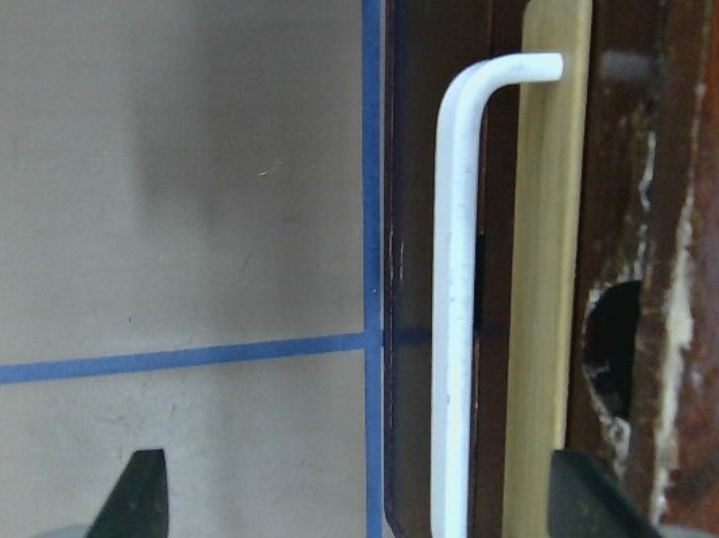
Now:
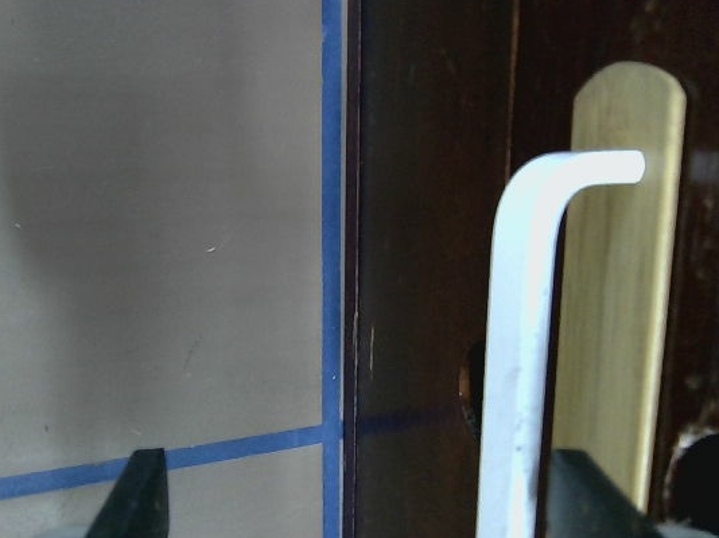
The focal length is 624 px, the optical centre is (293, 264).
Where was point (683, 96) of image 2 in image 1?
[589, 2]
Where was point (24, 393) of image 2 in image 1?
[113, 290]
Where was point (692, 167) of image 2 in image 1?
[598, 63]
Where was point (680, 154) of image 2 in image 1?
[587, 52]
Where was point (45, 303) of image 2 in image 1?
[127, 217]
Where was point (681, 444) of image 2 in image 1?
[591, 299]
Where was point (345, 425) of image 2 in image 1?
[385, 334]
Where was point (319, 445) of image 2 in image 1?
[361, 351]
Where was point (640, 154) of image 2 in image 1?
[559, 55]
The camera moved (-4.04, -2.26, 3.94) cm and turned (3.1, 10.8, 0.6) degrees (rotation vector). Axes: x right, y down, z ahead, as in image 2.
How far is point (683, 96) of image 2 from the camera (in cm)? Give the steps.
Same point in image 1: (589, 2)
Lens distortion: small
Without the rotation = (589, 2) rotated by (-3.1, -10.8, -0.6) degrees = (449, 54)
Parallax in x = 449 - 683 = -234 px
Pixels from centre = 449 - 293 = 156 px
Depth = (focal length × move right - pixels from centre × move ahead) / parallax = (624 × (-4.04) - 156 × 3.94) / (-234) = (-2520.96 - 614.64) / (-234) = -3135.6 / (-234) = 13.4 cm
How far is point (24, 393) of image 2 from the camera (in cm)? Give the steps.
Same point in image 1: (113, 290)
Lens distortion: small
Without the rotation = (113, 290) rotated by (-3.1, -10.8, -0.6) degrees = (-24, 330)
Parallax in y = 330 - 393 = -63 px
Pixels from centre = 330 - 264 = 66 px
Depth = (focal length × move down - pixels from centre × move ahead) / parallax = (624 × (-2.26) - 66 × 3.94) / (-63) = (-1410.24 - 260.04) / (-63) = -1670.28 / (-63) = 26.5 cm
